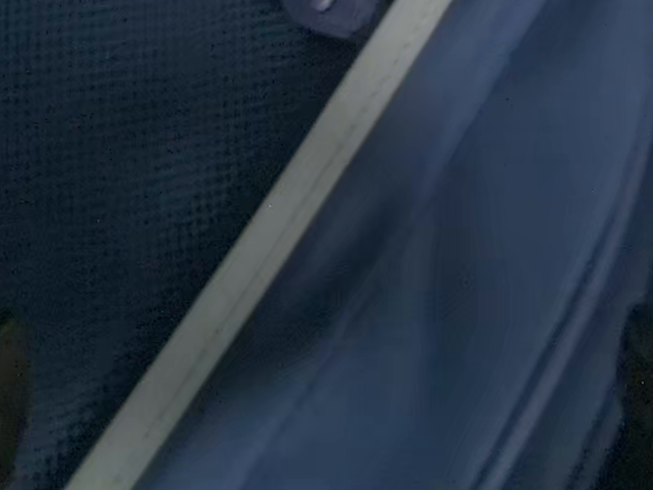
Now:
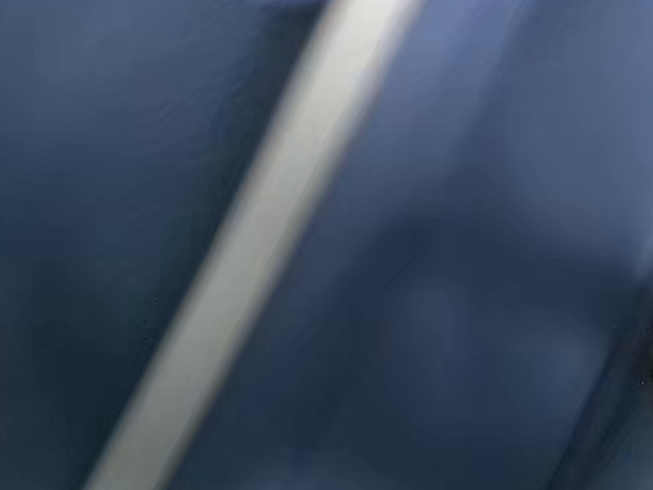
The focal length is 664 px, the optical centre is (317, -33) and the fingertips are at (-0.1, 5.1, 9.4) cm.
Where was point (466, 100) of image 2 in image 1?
[451, 131]
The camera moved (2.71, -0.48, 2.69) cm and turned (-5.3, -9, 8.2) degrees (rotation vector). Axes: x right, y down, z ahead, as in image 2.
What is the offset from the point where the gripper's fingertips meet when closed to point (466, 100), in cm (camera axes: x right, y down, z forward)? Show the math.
In image 1: (451, 131)
Lens distortion: small
Without the rotation = (451, 131) rotated by (5.3, 9, -8.2) degrees = (579, 45)
Parallax in x = 579 − 466 = 113 px
Pixels from centre = 579 − 317 = 262 px
Depth = (focal length × move right − pixels from centre × move ahead) ÷ parallax = (664 × 2.71 − 262 × 2.69) ÷ 113 = (1799.44 − 704.78) ÷ 113 = 1094.66 ÷ 113 = 9.7 cm
Right of the camera = (x − centre x) × depth ÷ focal length = (466 − 317) × 9.7 ÷ 664 = 2.2 cm
Down from the camera = (y − centre y) × depth ÷ focal length = (100 − (-33)) × 9.7 ÷ 664 = 1.9 cm
From the fingertips = (right, down, depth) − fingertips = (2.2, 1.9, 9.7) − (-0.1, 5.1, 9.4) = (2.3, -3.2, 0.3) cm
If I closed now, would that point be between the fingertips? no
